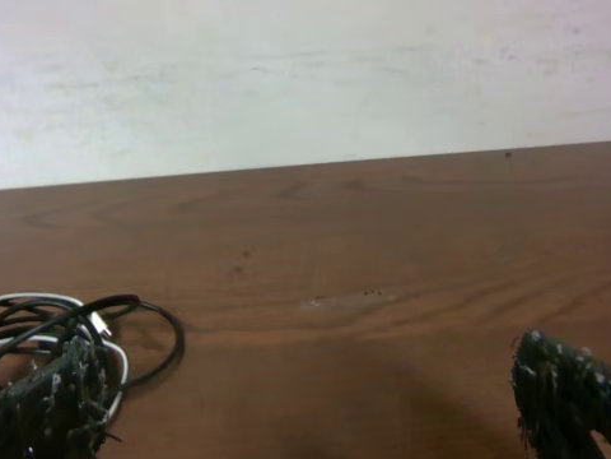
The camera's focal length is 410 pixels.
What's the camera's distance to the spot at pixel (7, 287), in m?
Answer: about 0.398 meters
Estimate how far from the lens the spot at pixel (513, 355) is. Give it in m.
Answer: about 0.299 meters
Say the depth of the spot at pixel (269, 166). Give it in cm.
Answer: about 60.4 centimeters
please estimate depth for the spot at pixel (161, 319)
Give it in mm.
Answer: about 349 millimeters
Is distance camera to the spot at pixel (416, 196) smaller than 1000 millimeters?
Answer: yes
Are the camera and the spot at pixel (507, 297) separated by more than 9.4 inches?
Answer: yes
